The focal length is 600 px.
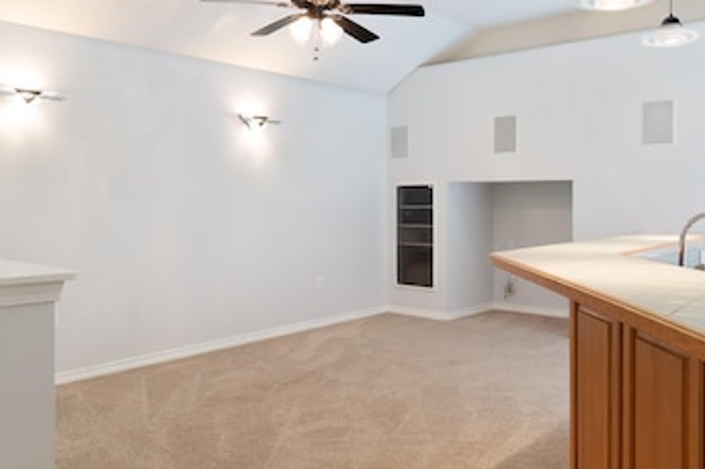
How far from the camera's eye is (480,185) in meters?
7.34

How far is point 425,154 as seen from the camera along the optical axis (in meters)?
7.10

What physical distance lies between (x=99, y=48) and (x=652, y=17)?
494cm

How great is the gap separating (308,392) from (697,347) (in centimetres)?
370

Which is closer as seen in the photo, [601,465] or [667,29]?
[601,465]

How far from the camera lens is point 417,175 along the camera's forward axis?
283 inches

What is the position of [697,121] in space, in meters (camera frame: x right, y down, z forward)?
(3.09, -1.00, 5.01)

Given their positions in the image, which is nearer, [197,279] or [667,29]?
[667,29]

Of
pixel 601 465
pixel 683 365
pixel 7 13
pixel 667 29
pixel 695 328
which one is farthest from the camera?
pixel 7 13

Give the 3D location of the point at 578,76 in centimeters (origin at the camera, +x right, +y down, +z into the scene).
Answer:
(229, -159, 576)

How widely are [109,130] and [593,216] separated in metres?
4.45

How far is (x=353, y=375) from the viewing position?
194 inches

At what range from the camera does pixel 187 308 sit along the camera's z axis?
5.70 meters

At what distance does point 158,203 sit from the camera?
5483 millimetres

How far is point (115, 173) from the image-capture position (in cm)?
521

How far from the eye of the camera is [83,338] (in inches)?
199

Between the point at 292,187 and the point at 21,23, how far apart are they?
2782 mm

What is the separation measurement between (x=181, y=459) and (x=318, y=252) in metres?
3.48

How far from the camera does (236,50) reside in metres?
5.72

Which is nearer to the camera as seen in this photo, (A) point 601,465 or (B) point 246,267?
(A) point 601,465

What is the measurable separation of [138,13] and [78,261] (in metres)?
2.01

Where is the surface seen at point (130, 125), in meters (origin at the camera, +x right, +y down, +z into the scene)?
(-1.84, -0.93, 5.28)

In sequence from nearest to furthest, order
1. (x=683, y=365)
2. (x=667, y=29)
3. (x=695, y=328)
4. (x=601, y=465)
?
(x=695, y=328)
(x=683, y=365)
(x=601, y=465)
(x=667, y=29)
